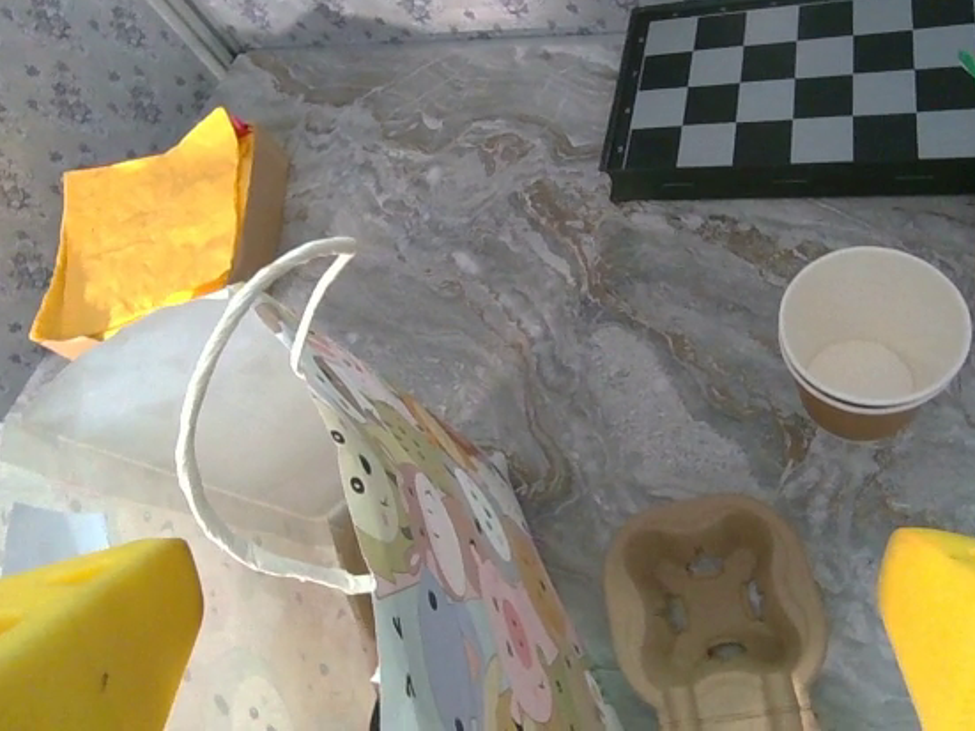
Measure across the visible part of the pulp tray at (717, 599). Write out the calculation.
Real span ≈ 10.9 cm
Opposite edges: (607, 612), (823, 612)
Span in the image = 823 − 607 = 216 px
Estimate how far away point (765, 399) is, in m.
0.447
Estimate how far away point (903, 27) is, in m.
0.504
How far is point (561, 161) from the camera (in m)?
0.603
